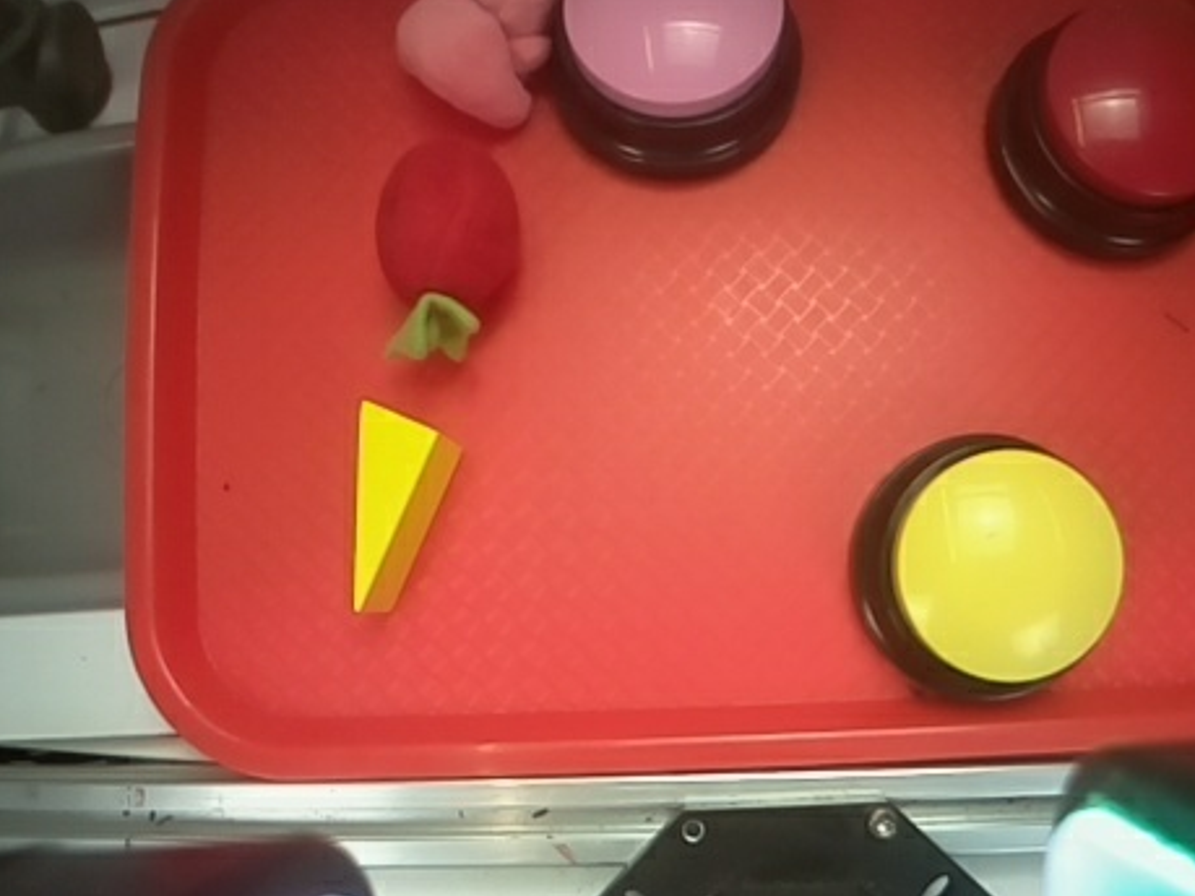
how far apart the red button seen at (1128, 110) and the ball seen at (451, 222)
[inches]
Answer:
They're about 8.4 inches apart.
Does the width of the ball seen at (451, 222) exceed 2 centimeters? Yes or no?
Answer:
Yes
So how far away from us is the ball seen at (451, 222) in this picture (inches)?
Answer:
Depth: 9.7 inches.
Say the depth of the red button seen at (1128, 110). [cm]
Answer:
Approximately 26.1 centimeters.
